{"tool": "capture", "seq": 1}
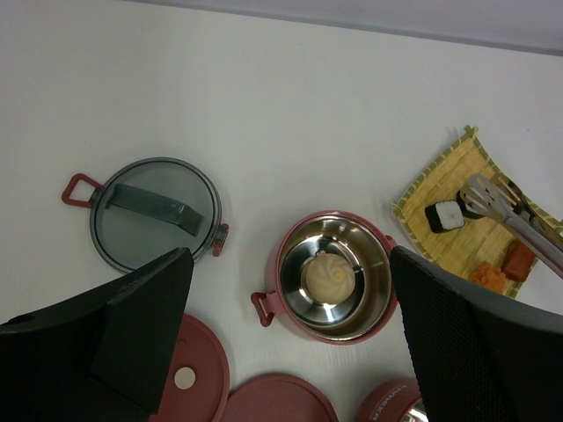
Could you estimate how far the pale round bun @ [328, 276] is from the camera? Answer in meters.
0.39 m

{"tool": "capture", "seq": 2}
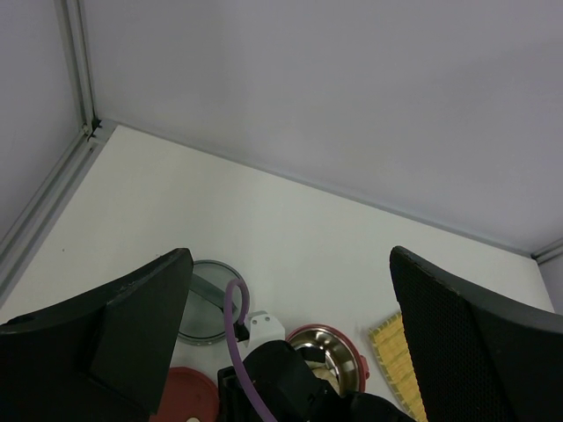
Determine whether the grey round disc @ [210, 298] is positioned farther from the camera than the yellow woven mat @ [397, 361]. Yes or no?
No

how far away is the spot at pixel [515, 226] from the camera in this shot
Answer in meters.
0.86 m

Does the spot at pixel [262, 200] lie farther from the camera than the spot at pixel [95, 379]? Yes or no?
Yes

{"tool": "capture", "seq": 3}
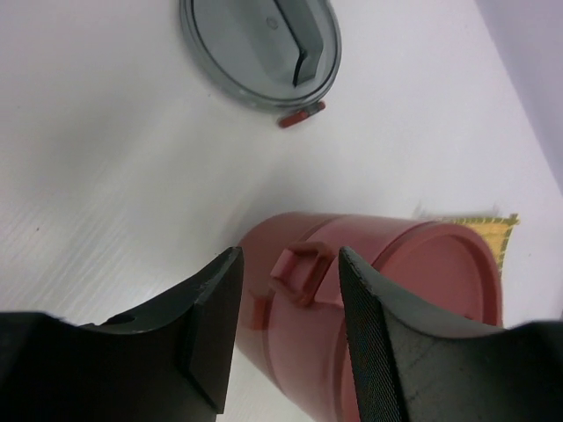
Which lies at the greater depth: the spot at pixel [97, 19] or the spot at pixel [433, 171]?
The spot at pixel [433, 171]

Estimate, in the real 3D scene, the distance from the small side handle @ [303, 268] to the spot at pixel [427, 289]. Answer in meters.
0.07 m

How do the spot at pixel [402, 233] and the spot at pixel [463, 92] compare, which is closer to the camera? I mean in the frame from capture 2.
The spot at pixel [463, 92]

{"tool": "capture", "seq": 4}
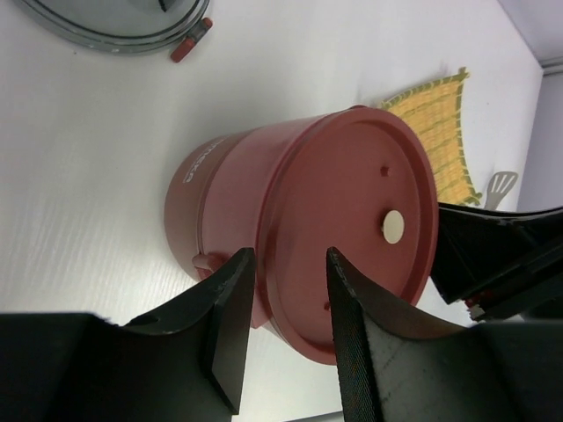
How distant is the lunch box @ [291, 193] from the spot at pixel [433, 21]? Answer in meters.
0.48 m

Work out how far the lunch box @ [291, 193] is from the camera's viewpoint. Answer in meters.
0.16 m

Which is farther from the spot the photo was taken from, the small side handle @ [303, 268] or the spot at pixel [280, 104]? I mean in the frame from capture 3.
The spot at pixel [280, 104]

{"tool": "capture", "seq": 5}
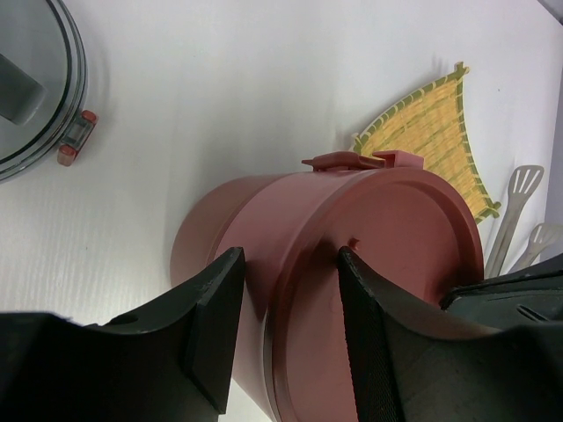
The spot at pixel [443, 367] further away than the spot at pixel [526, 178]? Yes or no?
No

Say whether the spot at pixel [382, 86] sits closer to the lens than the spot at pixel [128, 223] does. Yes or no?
No

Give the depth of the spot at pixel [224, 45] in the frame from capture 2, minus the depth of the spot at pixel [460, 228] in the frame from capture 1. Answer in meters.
0.08 m

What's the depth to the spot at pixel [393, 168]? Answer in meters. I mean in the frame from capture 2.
0.75 m

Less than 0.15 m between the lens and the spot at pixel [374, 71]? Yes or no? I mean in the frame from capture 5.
No

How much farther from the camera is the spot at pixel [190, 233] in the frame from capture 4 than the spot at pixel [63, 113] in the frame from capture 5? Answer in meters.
0.04 m

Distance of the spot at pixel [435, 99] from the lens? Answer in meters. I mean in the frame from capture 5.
0.41 m

